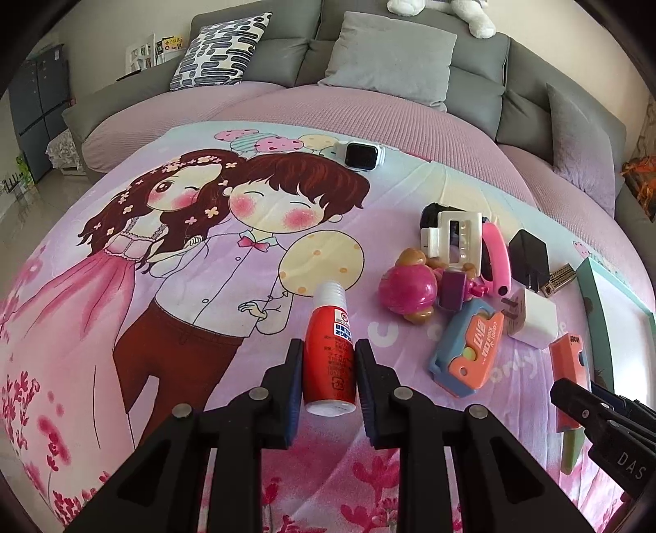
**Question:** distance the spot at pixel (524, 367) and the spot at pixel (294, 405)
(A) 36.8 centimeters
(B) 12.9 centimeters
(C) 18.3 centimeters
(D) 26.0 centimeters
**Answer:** (C) 18.3 centimeters

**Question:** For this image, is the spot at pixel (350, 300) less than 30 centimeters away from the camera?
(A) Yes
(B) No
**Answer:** (A) Yes

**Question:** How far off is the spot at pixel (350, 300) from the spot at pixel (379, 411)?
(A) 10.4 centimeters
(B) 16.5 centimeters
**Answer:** (A) 10.4 centimeters

